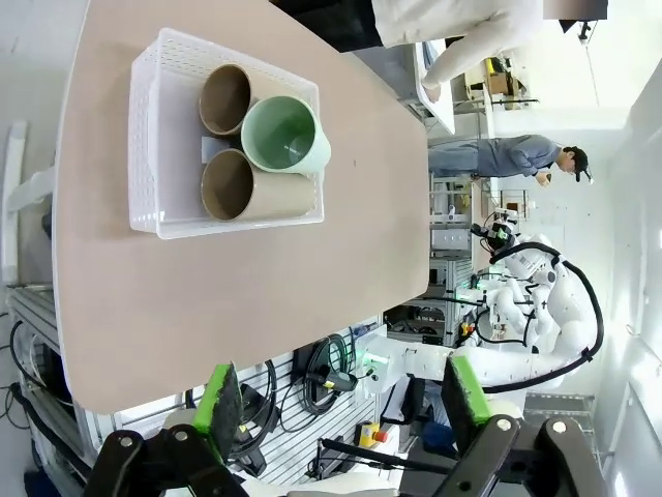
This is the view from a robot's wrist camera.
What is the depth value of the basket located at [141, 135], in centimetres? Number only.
33.8
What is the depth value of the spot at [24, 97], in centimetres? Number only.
79.2
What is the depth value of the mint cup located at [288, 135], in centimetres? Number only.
42.7
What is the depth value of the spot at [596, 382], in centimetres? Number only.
410.1
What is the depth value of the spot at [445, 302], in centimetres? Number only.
245.0
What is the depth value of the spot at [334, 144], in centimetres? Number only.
71.6
